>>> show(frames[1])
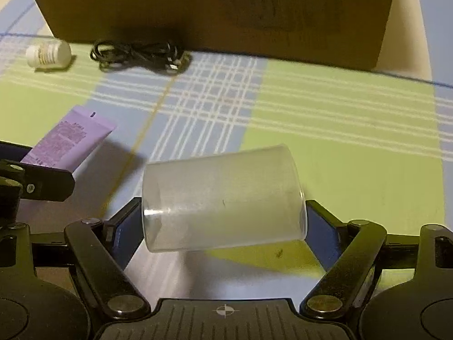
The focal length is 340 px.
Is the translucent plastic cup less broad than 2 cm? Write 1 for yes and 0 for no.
0
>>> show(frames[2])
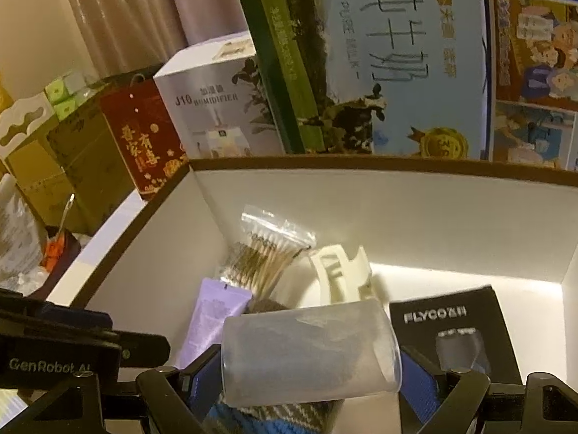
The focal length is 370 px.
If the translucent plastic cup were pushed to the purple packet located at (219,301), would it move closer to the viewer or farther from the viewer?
farther
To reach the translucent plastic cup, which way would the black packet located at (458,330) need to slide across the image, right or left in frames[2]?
left
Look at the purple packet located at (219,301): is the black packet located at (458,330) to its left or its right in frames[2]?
right
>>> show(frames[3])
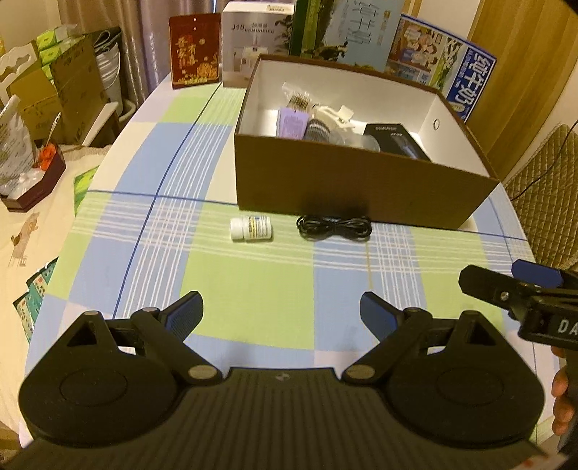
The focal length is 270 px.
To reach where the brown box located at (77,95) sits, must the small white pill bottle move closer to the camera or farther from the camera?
farther
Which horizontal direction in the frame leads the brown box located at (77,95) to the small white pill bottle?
right
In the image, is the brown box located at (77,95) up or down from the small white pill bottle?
up
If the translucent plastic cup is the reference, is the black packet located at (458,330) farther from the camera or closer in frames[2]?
farther
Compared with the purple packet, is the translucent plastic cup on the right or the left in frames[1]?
right
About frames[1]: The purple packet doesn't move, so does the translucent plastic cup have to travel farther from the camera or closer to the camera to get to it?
farther
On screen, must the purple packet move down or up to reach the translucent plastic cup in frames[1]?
down
